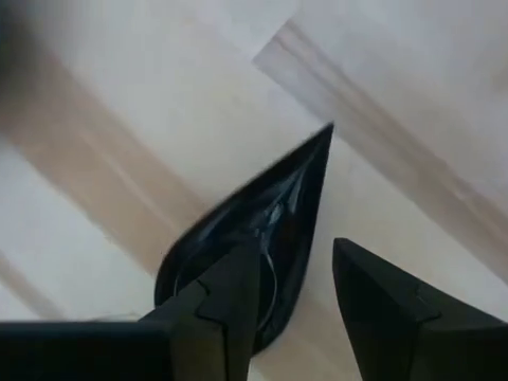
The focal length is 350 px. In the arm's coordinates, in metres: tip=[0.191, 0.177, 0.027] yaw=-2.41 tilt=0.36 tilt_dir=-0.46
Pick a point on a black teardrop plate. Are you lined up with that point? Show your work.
Black teardrop plate: at (261, 218)
Spot straight below the gripper: (298, 243)
Error right in the picture ≈ -0.012 m
Error up in the picture ≈ 0.009 m
Picture right, in the arm's axes = (cos(yaw), sin(yaw)) = (cos(-2.41), sin(-2.41)) = (-0.744, -0.668)
Picture up, in the arm's axes = (-sin(yaw), cos(yaw)) = (0.668, -0.744)
Move = error right × picture right + error up × picture up = -0.012 × (-0.744, -0.668) + 0.009 × (0.668, -0.744) = (0.015, 0.001) m
New position = tip + move = (0.191, 0.177) + (0.015, 0.001) = (0.206, 0.178) m
Length of the move = √(0.015² + 0.001²) = 0.015 m
Lined up (within 0.02 m)? 0.015 < 0.02, so yes
